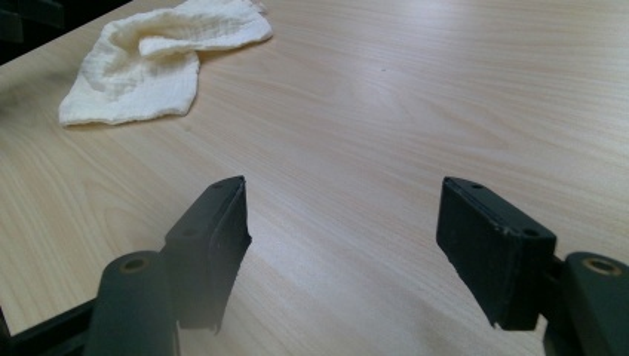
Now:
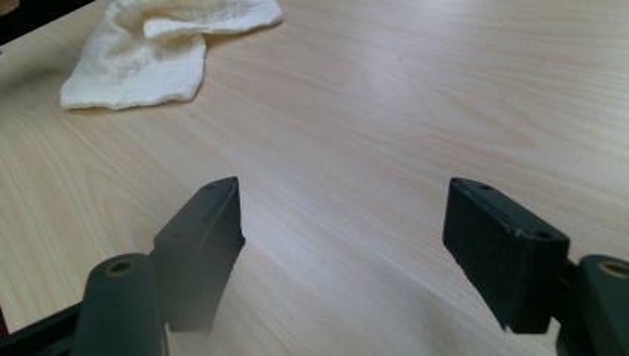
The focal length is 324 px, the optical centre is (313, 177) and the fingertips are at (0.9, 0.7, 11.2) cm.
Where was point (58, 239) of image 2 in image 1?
[59, 250]
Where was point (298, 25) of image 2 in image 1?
[287, 41]
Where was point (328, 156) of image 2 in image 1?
[317, 162]
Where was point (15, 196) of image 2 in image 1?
[16, 210]
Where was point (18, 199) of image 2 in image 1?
[19, 213]
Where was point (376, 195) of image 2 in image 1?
[362, 196]
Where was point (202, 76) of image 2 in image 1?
[196, 91]
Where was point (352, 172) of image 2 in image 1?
[339, 177]
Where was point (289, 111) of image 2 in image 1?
[280, 122]
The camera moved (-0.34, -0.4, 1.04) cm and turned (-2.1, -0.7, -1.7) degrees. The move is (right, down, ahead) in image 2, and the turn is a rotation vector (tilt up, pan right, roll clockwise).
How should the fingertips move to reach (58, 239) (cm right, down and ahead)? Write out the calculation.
Same point in image 1: (59, 250)
Lens distortion: small
Corrected for the turn = (59, 250) rotated by (2.1, 0.7, 1.7) degrees = (65, 230)
Shift in y = 230 - 239 = -9 px, too small to triangulate
Estimated depth ≈ 19.2 cm
Right of the camera ≈ -15.3 cm
Down from the camera ≈ 3.7 cm
From the fingertips = (right, down, depth) - fingertips = (-15.3, 3.7, 19.2) - (0.9, 0.7, 11.2) = (-16.2, 3.0, 8.0) cm
If I closed now, would that point be between the fingertips? no
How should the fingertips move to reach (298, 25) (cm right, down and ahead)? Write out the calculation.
Same point in image 1: (287, 41)
Lens distortion: small
Corrected for the turn = (287, 41) rotated by (2.1, 0.7, 1.7) degrees = (295, 26)
Shift in x = 295 - 298 = -3 px, too small to triangulate
Estimated depth ≈ 30.8 cm
Right of the camera = (x - centre x) × depth / focal length = (298 - 313) × 30.8 / 324 = -1.4 cm
Down from the camera = (y - centre y) × depth / focal length = (25 - 177) × 30.8 / 324 = -14.4 cm
From the fingertips = (right, down, depth) - fingertips = (-1.4, -14.4, 30.8) - (0.9, 0.7, 11.2) = (-2.3, -15.1, 19.6) cm
If I closed now, would that point be between the fingertips? no
